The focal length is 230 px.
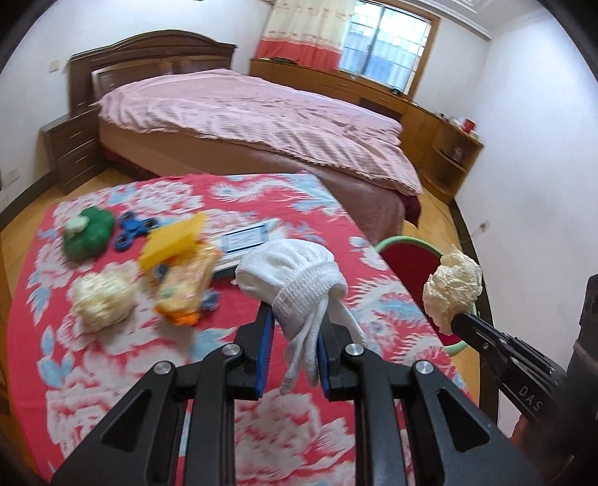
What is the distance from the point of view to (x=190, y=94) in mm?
1145

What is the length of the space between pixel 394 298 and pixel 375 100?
9.684 feet

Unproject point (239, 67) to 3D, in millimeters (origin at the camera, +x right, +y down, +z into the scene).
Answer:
(-784, -2495, 2393)

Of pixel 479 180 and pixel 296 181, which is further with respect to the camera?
pixel 479 180

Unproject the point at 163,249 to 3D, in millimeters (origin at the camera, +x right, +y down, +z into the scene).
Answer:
(-132, 2, 202)

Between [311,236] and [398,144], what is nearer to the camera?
[311,236]

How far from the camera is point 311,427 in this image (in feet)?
0.504

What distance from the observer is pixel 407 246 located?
421mm

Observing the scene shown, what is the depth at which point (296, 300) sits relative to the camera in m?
0.100

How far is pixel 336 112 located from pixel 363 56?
2.239 m

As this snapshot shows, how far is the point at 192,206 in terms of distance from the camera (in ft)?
1.043

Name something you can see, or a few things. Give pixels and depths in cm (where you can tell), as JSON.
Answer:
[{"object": "pink-covered bed", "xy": [254, 123], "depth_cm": 82.0}, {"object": "booklet", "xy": [247, 239], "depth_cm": 24.9}, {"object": "blue spinner", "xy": [133, 230], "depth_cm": 24.8}, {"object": "green toy", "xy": [88, 232]}, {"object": "snack wrapper", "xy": [187, 284], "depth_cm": 18.9}, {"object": "bundled white glove", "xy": [295, 275], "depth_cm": 10.6}]

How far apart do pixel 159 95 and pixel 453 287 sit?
5.462 ft

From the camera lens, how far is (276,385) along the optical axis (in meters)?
0.178

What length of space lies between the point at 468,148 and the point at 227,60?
2.953 meters

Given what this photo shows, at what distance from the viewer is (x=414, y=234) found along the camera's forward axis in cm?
145.3

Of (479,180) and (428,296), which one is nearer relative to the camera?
(428,296)

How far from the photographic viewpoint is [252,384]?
2.63 inches
